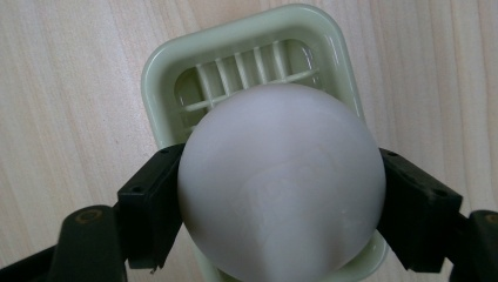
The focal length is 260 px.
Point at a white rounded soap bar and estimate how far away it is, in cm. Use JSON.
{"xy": [282, 179], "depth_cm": 6.4}
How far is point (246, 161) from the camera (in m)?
0.07
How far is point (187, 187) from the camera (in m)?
0.07
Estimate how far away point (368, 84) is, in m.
0.14
